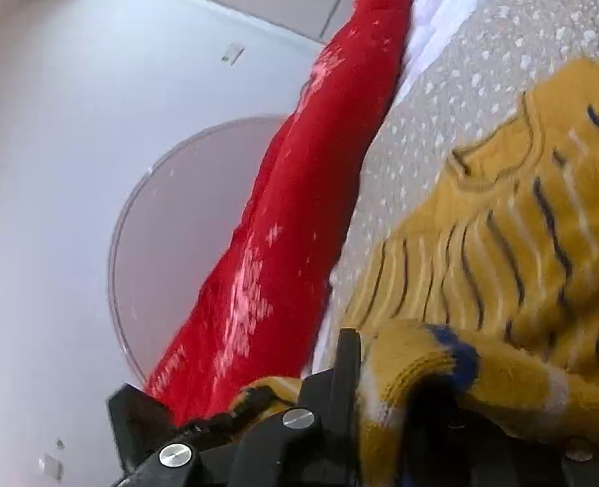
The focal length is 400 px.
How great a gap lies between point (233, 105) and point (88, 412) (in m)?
1.647

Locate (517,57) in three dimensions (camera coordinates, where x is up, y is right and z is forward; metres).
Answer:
(0.179, 0.200, 0.304)

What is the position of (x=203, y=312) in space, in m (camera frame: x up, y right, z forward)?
(-0.212, -0.300, 1.191)

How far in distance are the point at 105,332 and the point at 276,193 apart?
3.920 feet

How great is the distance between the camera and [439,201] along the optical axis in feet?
1.180

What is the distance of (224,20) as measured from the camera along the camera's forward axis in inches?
86.86

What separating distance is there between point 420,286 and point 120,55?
7.504ft

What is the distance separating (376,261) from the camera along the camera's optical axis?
0.462 metres

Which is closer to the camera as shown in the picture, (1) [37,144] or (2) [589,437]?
(2) [589,437]

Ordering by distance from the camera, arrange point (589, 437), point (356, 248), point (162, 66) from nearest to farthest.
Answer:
1. point (589, 437)
2. point (356, 248)
3. point (162, 66)

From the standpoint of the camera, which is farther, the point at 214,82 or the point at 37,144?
the point at 214,82

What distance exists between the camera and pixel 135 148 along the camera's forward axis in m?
1.813

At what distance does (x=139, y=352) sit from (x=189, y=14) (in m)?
1.990

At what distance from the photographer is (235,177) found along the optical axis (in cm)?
180.8

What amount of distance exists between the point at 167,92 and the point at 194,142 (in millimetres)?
410

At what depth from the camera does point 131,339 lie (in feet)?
4.828

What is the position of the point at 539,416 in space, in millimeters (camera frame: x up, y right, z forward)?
(-35, 45, 61)

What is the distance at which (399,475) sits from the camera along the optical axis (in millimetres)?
69

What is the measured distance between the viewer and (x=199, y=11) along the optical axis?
2.183 meters

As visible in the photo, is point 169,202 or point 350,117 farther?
point 169,202

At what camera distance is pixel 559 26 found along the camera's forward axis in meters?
0.241

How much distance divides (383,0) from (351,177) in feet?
1.932

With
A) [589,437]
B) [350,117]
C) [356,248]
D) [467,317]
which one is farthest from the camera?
[350,117]
